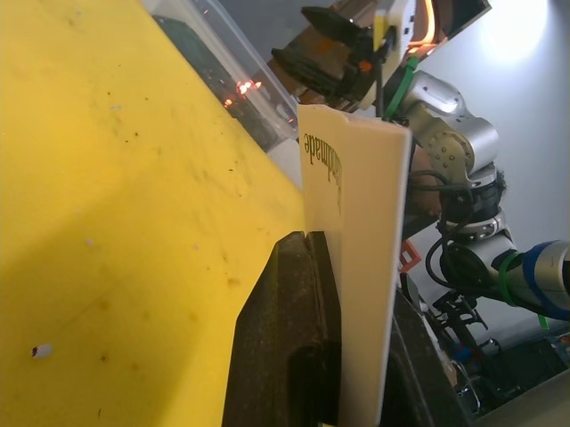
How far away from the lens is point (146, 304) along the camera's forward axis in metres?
0.168

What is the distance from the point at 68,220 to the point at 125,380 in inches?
2.99

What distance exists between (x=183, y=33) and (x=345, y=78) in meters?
0.190

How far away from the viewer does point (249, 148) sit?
416 millimetres

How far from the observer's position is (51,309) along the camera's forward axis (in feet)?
0.426

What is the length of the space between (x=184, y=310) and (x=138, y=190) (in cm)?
7.8

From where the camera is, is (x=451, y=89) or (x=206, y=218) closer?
(x=206, y=218)

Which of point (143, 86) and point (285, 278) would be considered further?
point (143, 86)

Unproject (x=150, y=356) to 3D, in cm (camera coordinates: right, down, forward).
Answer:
(-6.0, 6.4, 15.4)

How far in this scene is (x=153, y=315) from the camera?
168 mm

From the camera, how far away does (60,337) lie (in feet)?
0.412

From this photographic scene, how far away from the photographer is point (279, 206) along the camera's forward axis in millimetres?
383

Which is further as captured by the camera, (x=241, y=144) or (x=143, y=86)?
(x=241, y=144)

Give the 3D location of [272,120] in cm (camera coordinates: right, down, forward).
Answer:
(-1.5, -10.8, 41.6)

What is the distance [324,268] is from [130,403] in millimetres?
112

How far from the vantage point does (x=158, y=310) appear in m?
0.172

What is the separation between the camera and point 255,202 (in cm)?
33.7

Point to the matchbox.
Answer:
(356, 258)
